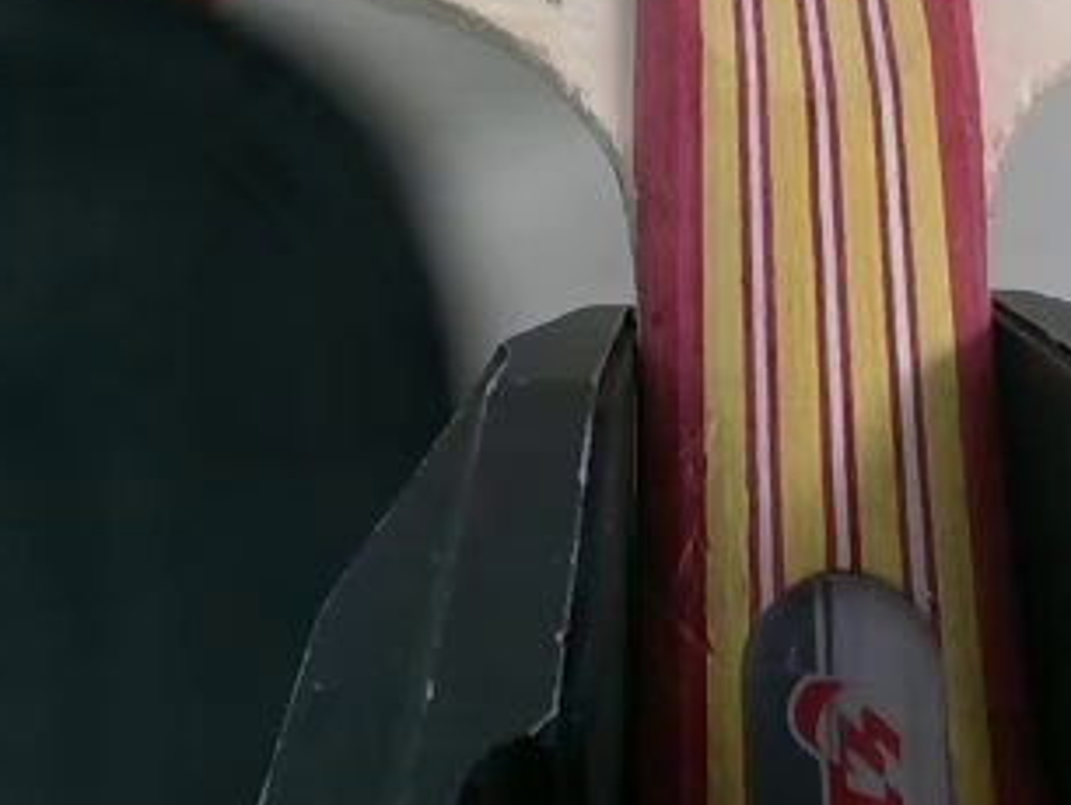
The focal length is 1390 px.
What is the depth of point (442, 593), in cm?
6.3
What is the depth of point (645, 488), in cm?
8.3
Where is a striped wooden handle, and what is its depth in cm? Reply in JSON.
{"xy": [834, 792], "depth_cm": 7.4}
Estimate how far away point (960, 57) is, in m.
0.099
